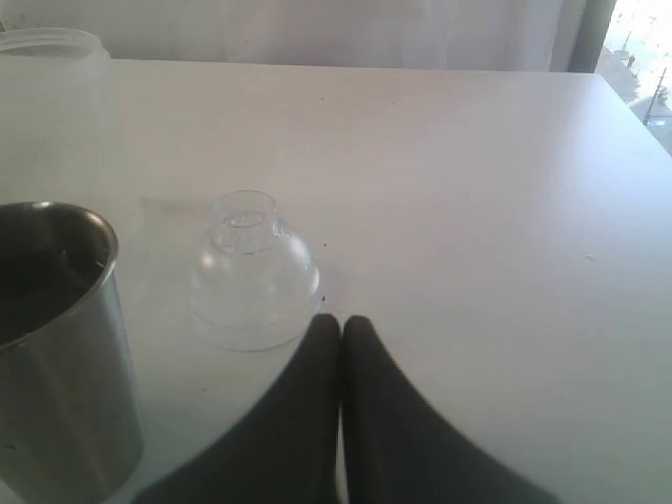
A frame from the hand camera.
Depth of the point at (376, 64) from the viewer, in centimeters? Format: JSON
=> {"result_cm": 78.4}
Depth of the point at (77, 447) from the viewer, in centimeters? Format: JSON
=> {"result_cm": 22.0}
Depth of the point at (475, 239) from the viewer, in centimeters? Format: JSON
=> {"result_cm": 41.6}
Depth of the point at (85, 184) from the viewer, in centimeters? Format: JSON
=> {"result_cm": 36.3}
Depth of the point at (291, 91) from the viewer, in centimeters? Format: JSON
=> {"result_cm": 66.6}
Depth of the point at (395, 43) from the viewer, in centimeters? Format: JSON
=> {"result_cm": 76.3}
